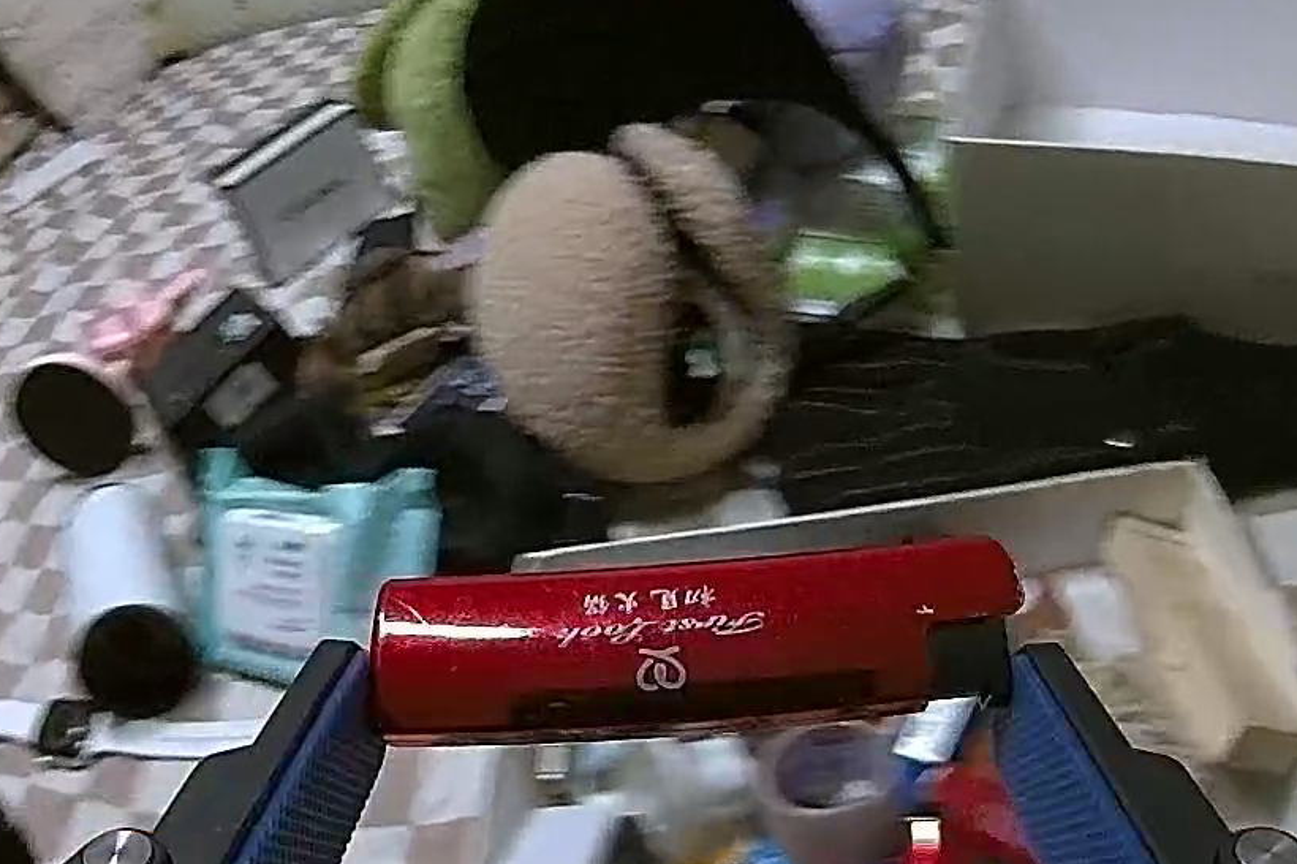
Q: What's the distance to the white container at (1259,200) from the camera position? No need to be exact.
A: approx. 15 inches
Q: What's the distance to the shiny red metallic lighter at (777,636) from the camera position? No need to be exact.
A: approx. 4 inches
